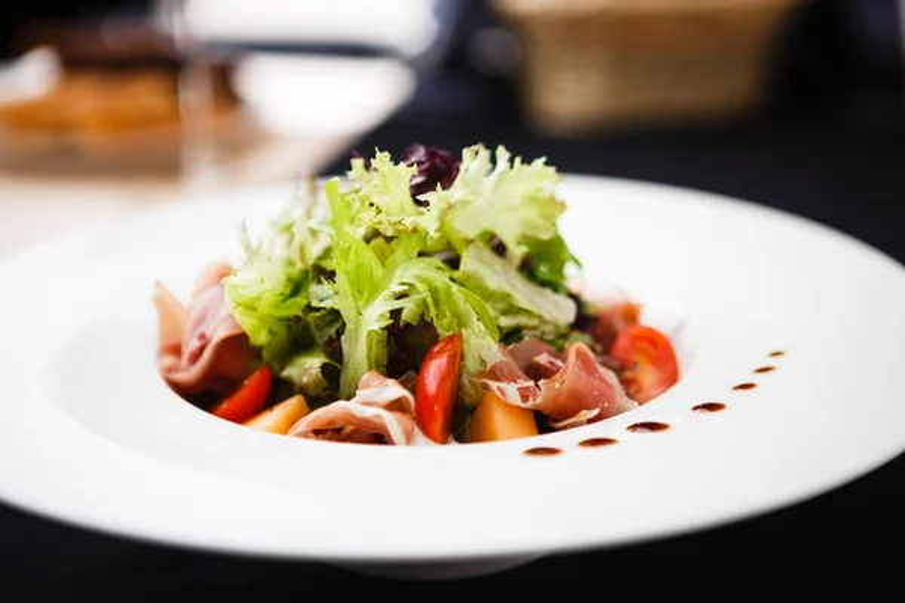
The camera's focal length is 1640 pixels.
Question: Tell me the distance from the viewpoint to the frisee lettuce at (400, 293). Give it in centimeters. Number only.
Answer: 49.8

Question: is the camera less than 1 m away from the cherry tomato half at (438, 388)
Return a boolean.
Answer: True

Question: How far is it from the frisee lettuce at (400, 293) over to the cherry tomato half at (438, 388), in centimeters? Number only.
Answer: 3.9

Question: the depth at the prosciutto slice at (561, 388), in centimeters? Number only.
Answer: 48.3

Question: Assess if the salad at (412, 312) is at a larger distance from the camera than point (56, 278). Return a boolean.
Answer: False

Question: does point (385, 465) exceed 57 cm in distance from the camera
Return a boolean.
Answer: False

